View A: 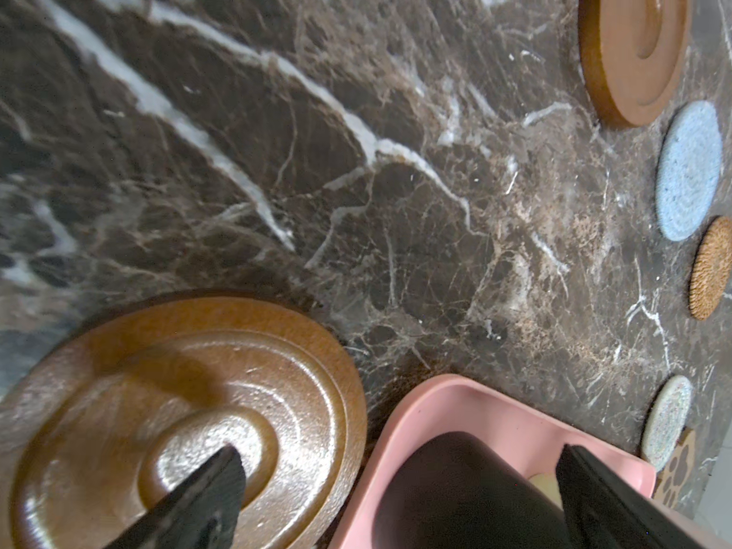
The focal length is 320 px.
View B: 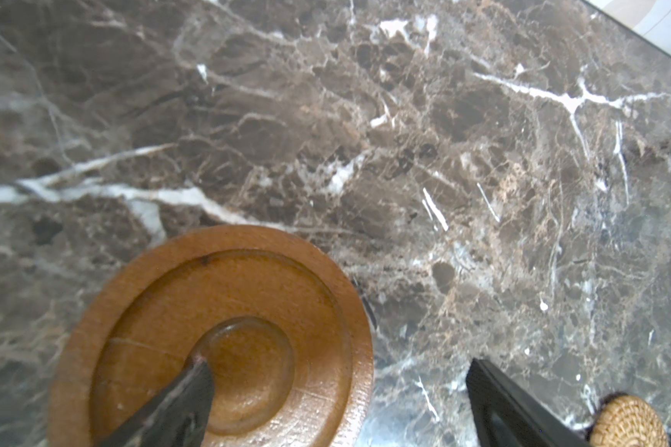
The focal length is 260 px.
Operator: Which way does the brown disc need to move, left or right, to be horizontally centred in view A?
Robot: left
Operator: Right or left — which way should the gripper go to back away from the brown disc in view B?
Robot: left
